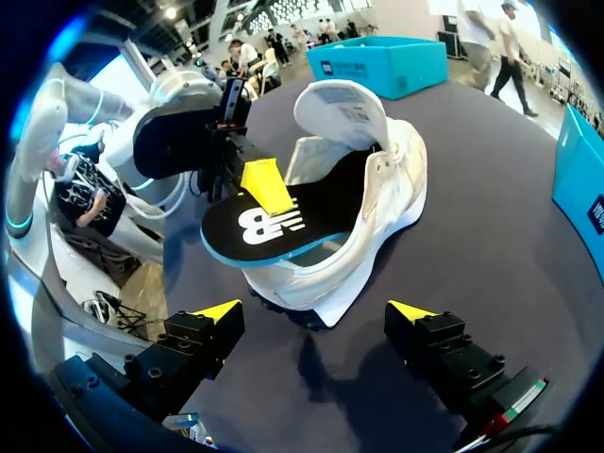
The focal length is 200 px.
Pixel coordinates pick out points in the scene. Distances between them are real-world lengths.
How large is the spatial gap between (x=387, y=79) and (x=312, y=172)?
1.224ft

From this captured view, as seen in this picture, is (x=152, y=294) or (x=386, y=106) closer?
(x=386, y=106)

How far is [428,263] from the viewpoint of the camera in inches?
7.37

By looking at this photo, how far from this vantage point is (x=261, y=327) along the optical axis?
208mm

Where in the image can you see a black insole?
[273, 232]

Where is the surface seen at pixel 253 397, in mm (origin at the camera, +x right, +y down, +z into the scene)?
(-72, 192, 162)

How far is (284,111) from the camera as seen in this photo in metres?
0.502

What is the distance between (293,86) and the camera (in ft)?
2.121

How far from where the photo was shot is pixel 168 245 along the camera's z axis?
13.95 inches

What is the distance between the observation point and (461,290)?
0.160 m

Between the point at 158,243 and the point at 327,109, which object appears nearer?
the point at 327,109

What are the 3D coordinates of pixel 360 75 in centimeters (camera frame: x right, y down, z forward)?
(11.8, -41.0, 39.3)

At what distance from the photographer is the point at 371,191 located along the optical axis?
13.7cm

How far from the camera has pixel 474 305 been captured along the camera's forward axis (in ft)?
0.478

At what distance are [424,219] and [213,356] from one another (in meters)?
0.239

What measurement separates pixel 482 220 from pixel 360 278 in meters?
0.177

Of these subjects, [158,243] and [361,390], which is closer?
[361,390]

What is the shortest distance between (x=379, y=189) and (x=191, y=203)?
433 mm
